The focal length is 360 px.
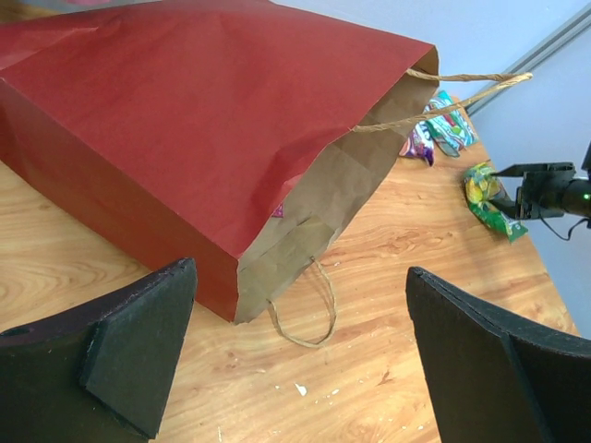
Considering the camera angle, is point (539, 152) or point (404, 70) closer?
point (404, 70)

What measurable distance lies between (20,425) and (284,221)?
0.388 metres

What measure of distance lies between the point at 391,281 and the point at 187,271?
40.6 centimetres

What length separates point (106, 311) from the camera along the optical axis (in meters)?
0.089

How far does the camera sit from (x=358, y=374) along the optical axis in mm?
415

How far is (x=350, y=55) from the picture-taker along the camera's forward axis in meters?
0.259

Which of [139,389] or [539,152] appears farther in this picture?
[539,152]

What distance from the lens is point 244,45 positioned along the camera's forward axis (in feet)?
0.874

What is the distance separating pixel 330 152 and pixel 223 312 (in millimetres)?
270

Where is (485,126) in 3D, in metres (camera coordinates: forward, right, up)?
(0.878, 0.452, 0.240)

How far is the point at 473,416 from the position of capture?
0.089 m

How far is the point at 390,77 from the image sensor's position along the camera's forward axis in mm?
250

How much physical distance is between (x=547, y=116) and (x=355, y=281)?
0.626 metres

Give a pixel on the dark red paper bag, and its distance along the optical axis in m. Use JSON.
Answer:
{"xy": [185, 120], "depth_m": 0.237}

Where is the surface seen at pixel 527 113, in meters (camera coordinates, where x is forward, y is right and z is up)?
(0.797, 0.506, 0.248)

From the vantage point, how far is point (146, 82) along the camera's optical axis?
24.6 centimetres

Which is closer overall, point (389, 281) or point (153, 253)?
point (153, 253)

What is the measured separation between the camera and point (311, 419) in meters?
0.366
